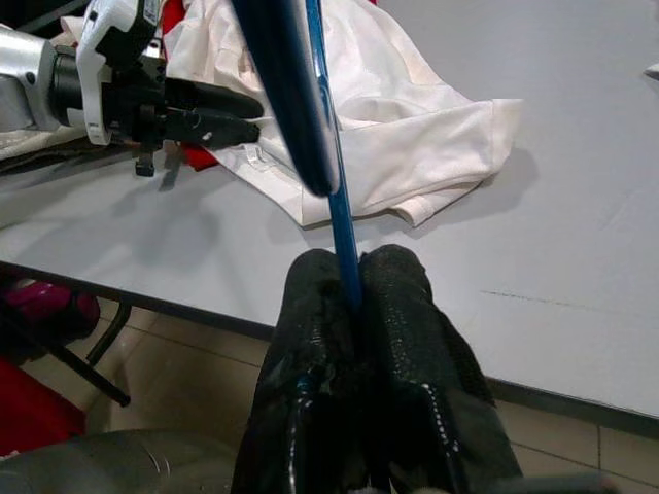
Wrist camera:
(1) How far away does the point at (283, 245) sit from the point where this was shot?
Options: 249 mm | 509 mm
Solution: 249 mm
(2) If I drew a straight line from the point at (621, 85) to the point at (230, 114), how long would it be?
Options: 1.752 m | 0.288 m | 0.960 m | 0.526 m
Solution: 0.288 m
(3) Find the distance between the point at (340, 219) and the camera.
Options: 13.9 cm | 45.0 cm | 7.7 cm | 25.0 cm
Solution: 7.7 cm
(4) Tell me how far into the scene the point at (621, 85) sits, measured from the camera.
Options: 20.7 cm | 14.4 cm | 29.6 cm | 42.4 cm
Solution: 29.6 cm
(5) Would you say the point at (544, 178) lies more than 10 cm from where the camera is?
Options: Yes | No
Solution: Yes
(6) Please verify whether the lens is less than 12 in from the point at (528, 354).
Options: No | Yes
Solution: Yes
